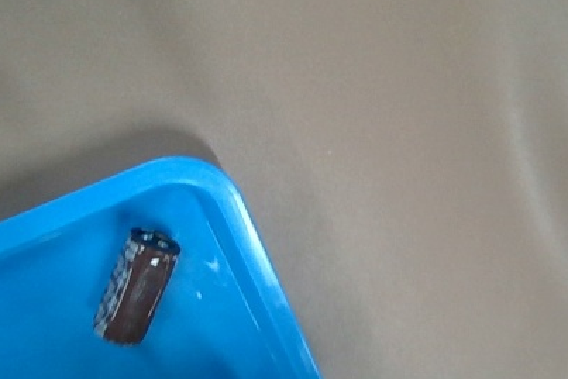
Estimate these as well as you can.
Prompt: Of two statements, 'the dark brown cylindrical capacitor is left of the centre' and 'the dark brown cylindrical capacitor is right of the centre', which is false, the first or the second?
A. the first B. the second
Response: B.

Prompt: Measured horizontally, which side edge of the photo is a shorter distance from the dark brown cylindrical capacitor: right or left?
A. right B. left
Response: B.

